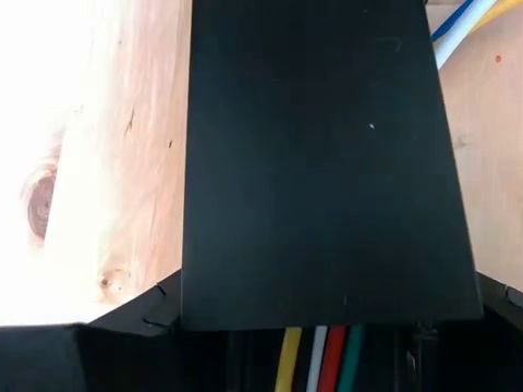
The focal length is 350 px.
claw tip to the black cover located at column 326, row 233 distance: 4.6 cm
